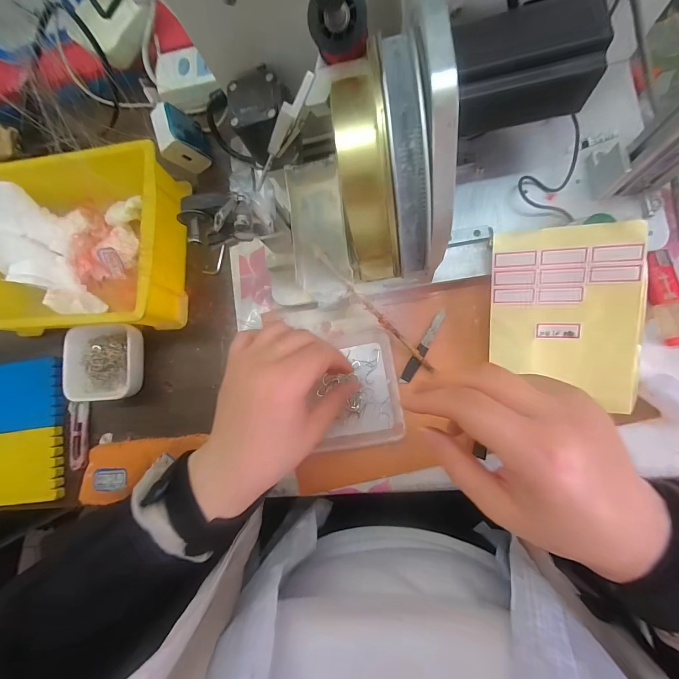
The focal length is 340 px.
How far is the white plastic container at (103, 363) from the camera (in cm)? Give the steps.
Edge pixels: (62, 363), (144, 363)
True size ≈ 9.3 cm
Size in pixels = 144 - 62 = 82 px
Depth = focal length · true size / size in pixels = 340 · 9.3 / 82 = 38.6 cm
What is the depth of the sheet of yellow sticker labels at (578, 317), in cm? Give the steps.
Edge pixels: (615, 222), (615, 414)
True size ≈ 15.9 cm
Size in pixels = 414 - 222 = 192 px
Depth = focal length · true size / size in pixels = 340 · 15.9 / 192 = 28.2 cm
